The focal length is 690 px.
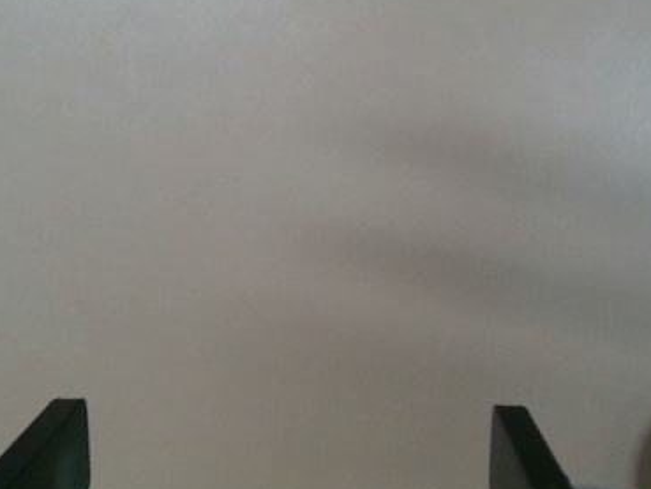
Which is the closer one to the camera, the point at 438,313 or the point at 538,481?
the point at 538,481

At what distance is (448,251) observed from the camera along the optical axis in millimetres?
611

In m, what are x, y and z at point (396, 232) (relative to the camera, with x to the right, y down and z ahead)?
(0.062, -0.012, 0.606)

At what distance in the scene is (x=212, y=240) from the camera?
23.93 inches

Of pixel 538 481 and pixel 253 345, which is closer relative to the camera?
pixel 538 481

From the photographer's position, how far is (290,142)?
1.914ft

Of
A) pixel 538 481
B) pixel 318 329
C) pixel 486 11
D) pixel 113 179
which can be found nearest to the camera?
pixel 538 481

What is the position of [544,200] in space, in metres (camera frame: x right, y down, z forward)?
(0.193, -0.039, 0.599)

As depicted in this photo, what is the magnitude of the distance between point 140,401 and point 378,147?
322mm

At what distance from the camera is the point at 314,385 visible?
0.648 meters

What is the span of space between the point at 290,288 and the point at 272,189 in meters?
0.092

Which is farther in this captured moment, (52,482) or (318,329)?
(318,329)

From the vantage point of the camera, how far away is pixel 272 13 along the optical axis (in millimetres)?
553

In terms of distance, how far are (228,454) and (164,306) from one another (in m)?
0.158

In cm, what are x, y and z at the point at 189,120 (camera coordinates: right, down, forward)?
(-11.6, -10.6, 57.8)

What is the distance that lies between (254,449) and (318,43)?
38.0cm

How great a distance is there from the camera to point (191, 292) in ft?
2.038

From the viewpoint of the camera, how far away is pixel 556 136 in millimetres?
583

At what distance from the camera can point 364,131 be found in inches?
22.88

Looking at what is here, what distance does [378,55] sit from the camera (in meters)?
0.563

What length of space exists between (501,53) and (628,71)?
11.1cm

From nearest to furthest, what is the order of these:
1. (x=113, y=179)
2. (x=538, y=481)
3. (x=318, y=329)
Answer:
1. (x=538, y=481)
2. (x=113, y=179)
3. (x=318, y=329)

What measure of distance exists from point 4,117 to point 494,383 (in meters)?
0.498
